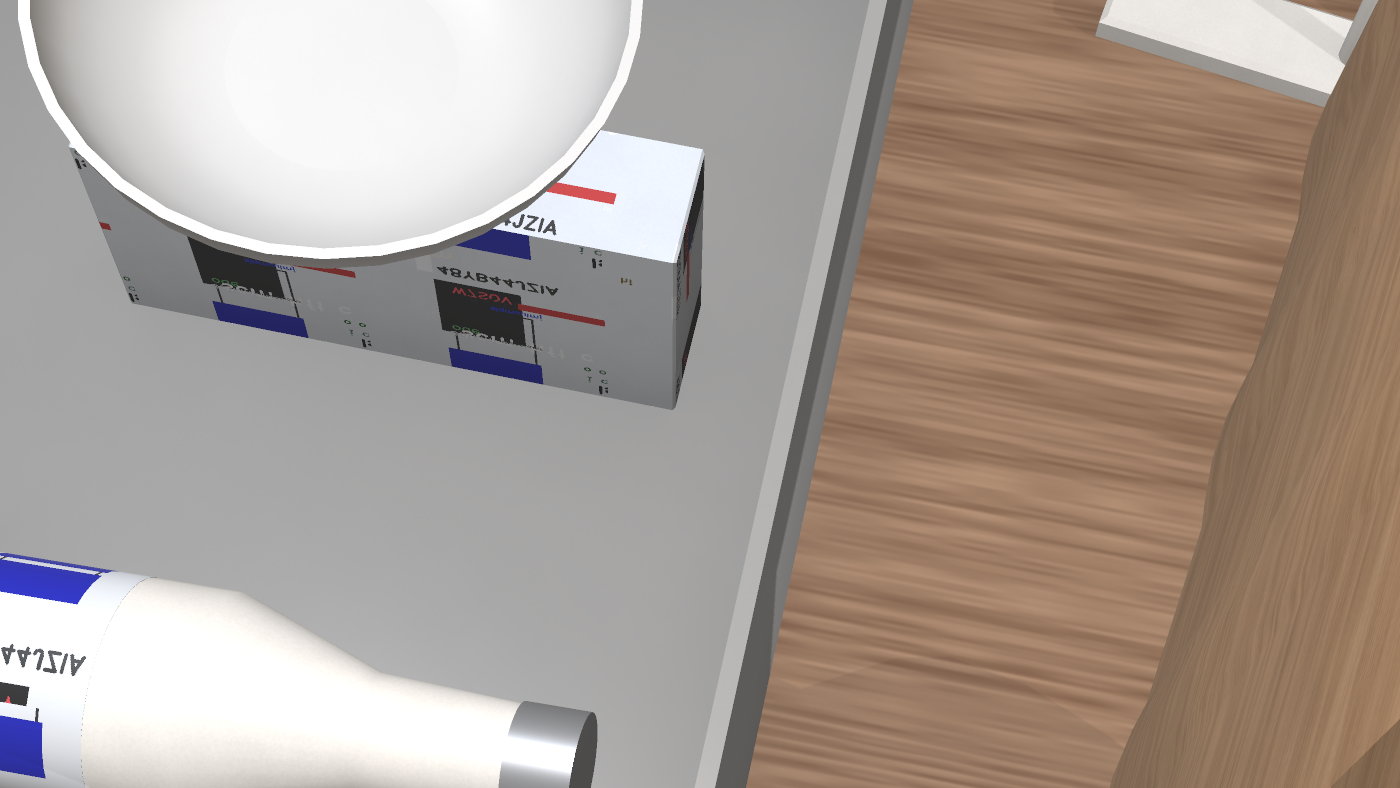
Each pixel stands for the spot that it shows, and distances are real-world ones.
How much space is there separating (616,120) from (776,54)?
0.189ft

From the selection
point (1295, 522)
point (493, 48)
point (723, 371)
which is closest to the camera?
point (1295, 522)

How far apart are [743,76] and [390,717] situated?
0.28 metres

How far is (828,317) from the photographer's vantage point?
600 mm

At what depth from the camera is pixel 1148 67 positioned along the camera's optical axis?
0.77 metres

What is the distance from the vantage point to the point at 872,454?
71.2 cm

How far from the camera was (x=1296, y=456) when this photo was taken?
408mm

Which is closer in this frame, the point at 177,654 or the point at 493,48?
the point at 177,654

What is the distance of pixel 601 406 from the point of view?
2.346 feet

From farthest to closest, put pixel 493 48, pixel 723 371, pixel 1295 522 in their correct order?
pixel 723 371 → pixel 493 48 → pixel 1295 522

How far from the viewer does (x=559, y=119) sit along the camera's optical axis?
63.7cm

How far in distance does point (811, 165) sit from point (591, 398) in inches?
4.20

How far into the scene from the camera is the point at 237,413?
714 millimetres

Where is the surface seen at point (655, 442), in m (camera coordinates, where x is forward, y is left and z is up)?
(0.710, 0.013, -0.015)

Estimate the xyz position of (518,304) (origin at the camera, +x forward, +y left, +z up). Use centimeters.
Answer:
(67.5, 5.2, 2.6)

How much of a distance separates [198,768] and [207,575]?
0.14 metres

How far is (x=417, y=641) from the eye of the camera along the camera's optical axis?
26.93 inches

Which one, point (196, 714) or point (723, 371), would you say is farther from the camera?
point (723, 371)

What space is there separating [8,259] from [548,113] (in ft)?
0.66

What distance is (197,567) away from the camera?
2.275 feet

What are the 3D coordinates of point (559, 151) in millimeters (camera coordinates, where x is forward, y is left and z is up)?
(624, 37, 64)
